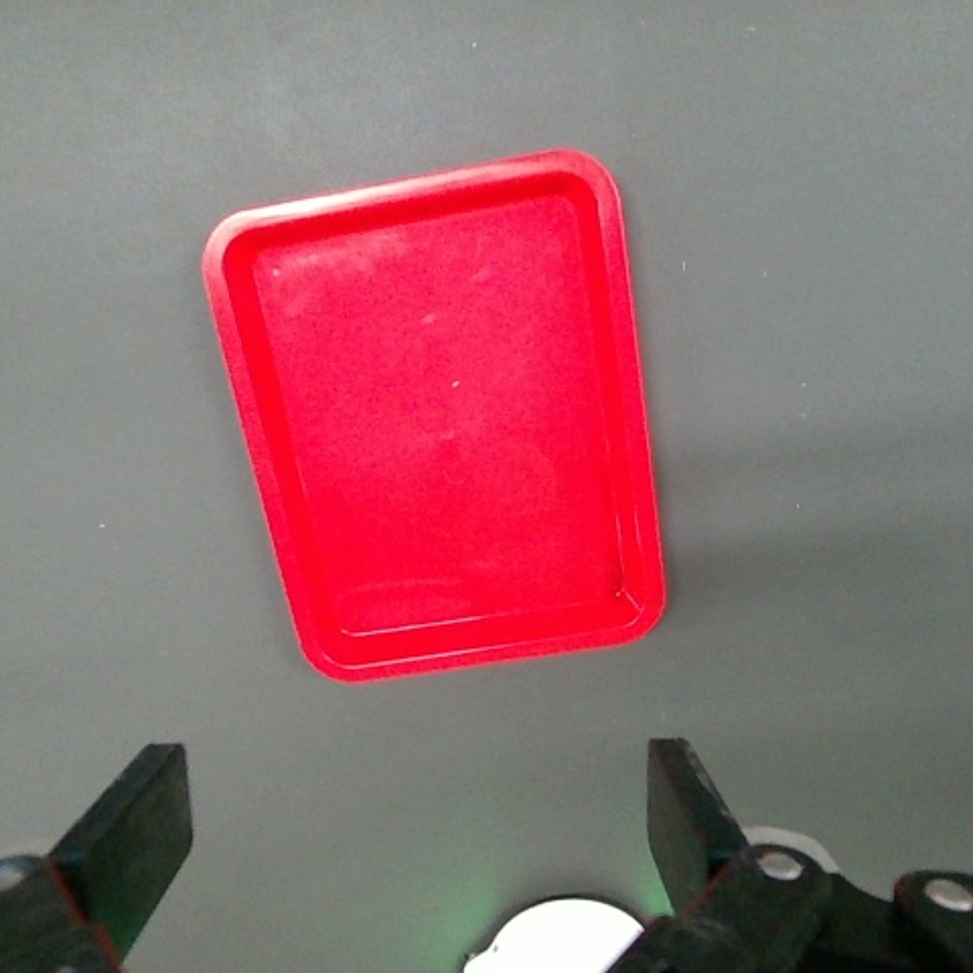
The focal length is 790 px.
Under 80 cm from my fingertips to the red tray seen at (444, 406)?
yep
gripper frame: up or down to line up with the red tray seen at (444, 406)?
up
